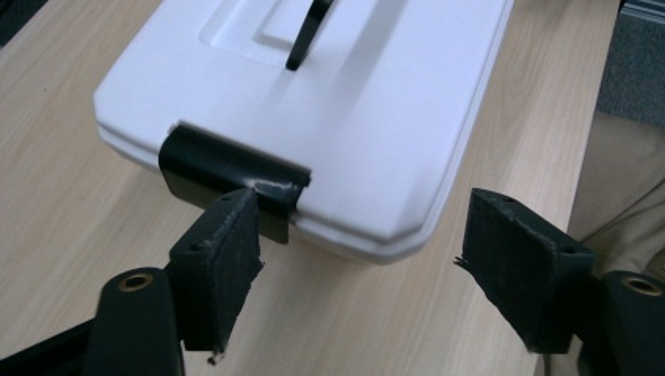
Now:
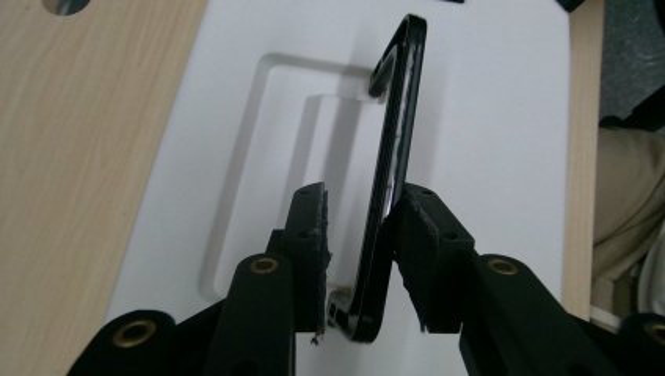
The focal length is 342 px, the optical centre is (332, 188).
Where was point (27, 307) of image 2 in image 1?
[74, 148]
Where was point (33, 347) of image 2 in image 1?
[70, 177]
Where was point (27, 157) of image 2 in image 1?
[107, 44]
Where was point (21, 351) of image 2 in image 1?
[61, 178]
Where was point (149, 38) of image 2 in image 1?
out of view
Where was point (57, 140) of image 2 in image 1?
[132, 35]
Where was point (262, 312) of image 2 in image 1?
on the gripper
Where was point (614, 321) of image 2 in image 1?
hidden
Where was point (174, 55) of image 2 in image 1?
out of view
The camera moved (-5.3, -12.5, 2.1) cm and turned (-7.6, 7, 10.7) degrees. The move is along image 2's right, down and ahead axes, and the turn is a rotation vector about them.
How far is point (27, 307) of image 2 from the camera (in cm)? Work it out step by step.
In image 1: (74, 148)
Lens distortion: small
With the camera's turn undone = (74, 148) rotated by (7.6, -7, -10.7) degrees = (-12, 154)
Disparity in y = 154 - 307 = -153 px
Pixels from centre = 154 - 188 = -34 px
Depth = (focal length × move down - pixels from centre × move ahead) / disparity = (342 × (-12.5) - (-34) × 2.1) / (-153) = (-4275 - (-71.4)) / (-153) = -4203.6 / (-153) = 27.5 cm
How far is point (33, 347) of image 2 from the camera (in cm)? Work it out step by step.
In image 1: (70, 177)
Lens distortion: small
With the camera's turn undone = (70, 177) rotated by (7.6, -7, -10.7) degrees = (-6, 187)
Disparity in y = 187 - 347 = -160 px
Pixels from centre = 187 - 188 = -1 px
Depth = (focal length × move down - pixels from centre × move ahead) / disparity = (342 × (-12.5) - (-1) × 2.1) / (-160) = (-4275 - (-2.1)) / (-160) = -4272.9 / (-160) = 26.7 cm
